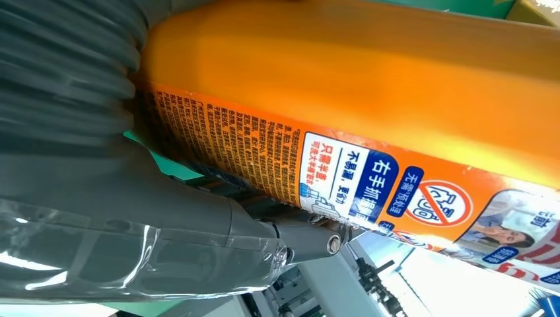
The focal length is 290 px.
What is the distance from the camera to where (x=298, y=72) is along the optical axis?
0.076 meters

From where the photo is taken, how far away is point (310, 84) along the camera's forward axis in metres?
0.076

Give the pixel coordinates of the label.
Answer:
(370,179)
